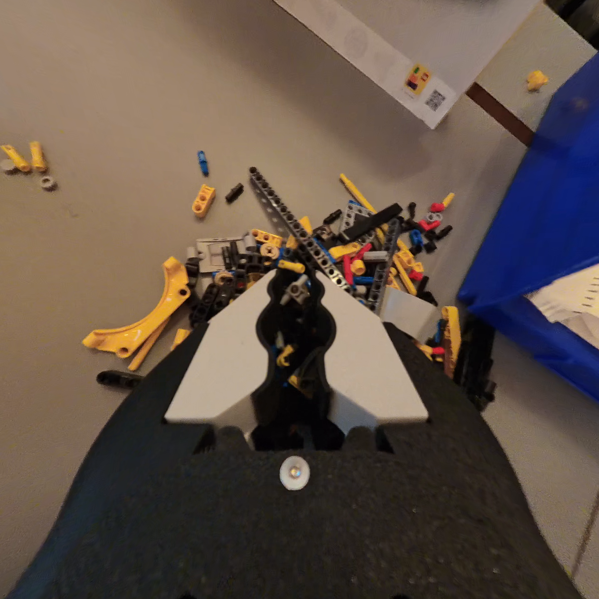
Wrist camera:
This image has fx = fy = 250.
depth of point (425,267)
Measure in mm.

206

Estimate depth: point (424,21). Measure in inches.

7.1

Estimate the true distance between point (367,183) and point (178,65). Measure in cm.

17.3

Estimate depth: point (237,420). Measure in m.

0.066

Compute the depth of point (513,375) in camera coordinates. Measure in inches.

8.1

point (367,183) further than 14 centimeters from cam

yes

